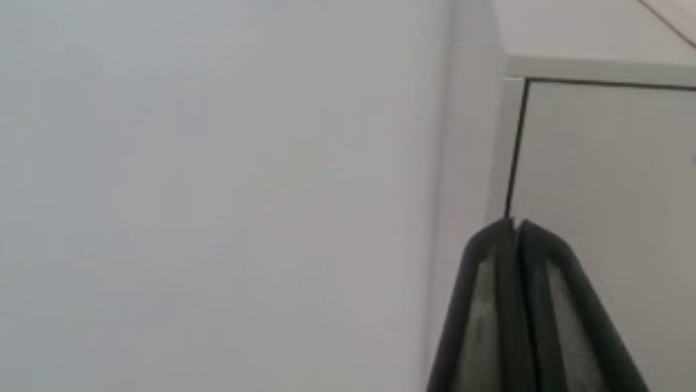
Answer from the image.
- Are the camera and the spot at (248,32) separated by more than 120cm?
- No.
